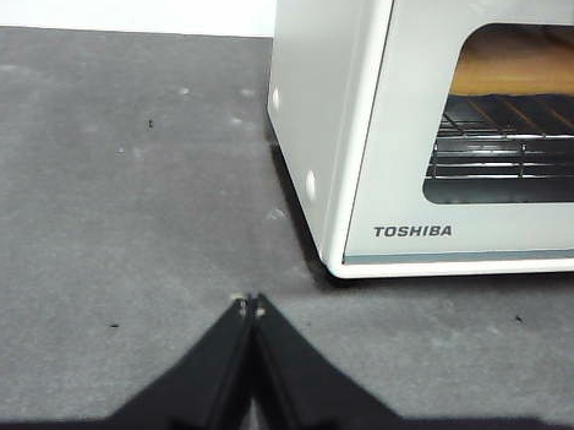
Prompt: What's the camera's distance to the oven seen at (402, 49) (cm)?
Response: 22.7 cm.

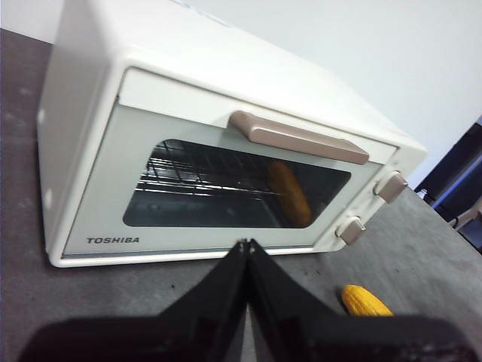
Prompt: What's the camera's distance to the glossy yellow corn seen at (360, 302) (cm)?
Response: 42.3 cm.

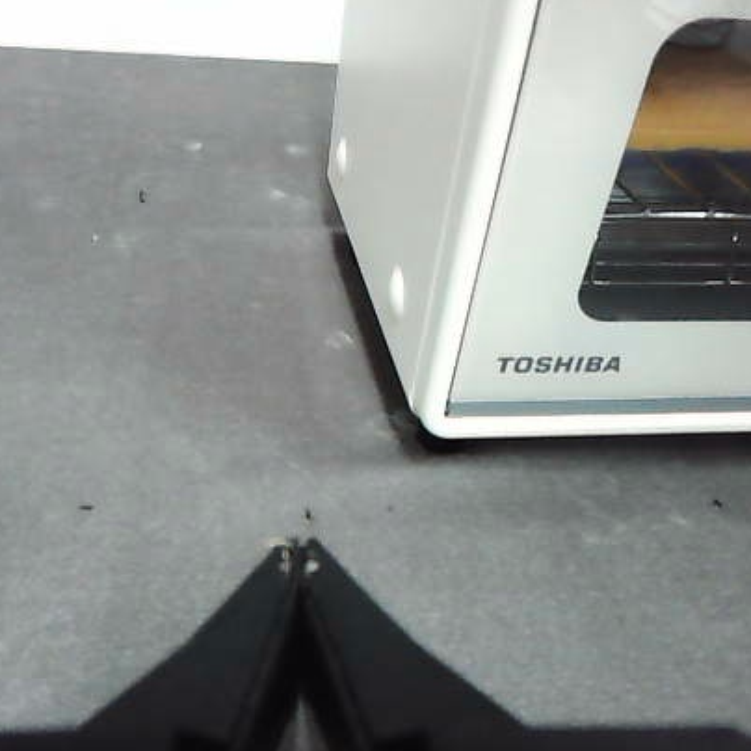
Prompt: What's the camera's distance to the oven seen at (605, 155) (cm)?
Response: 22.6 cm.

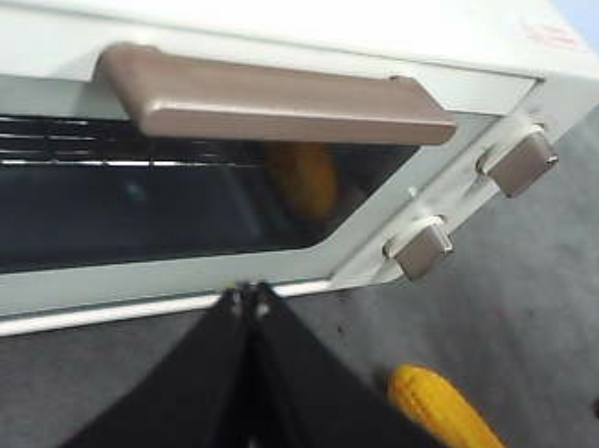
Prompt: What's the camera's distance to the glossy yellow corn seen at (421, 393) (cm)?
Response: 45.7 cm.

